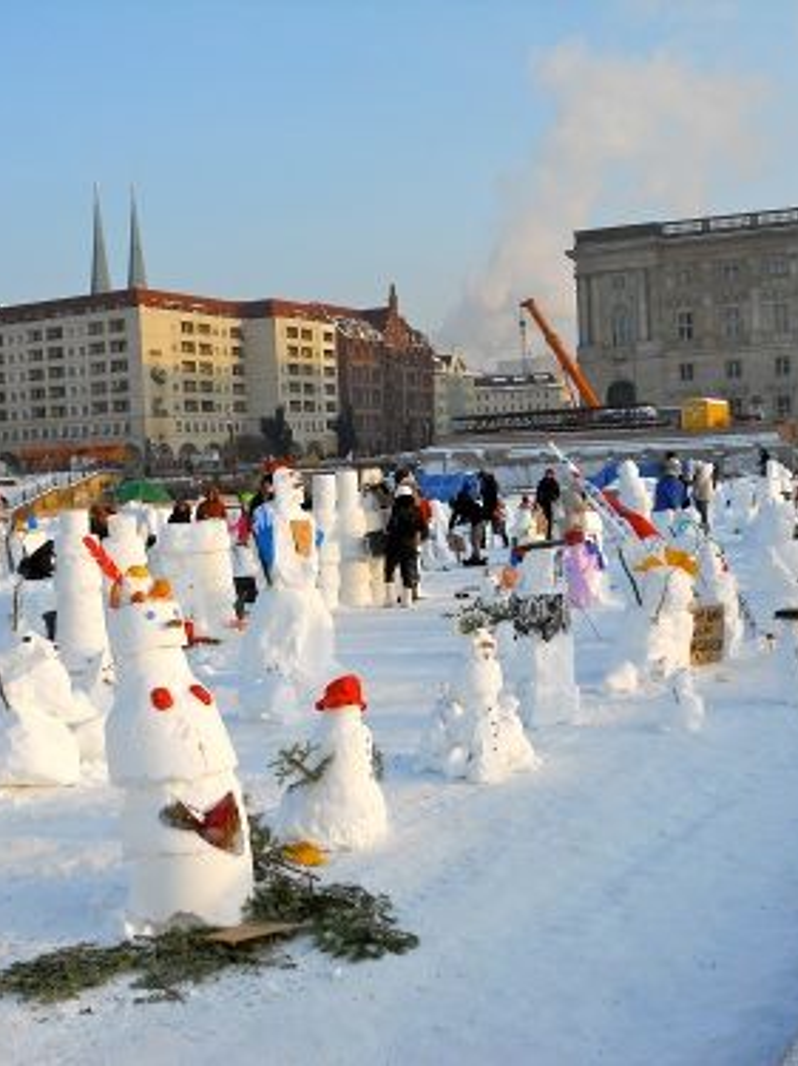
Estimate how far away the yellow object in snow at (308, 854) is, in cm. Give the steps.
Edge pixels: (282, 850), (329, 859)
True size ≈ 21.3 cm
Apparent size = sqrt((329 - 282)^2 + (859 - 850)^2) = 48 px
Focal length ≈ 1410 px
Depth = focal length * true size / apparent size = 1410 * 21.3 / 48 = 625.7 cm
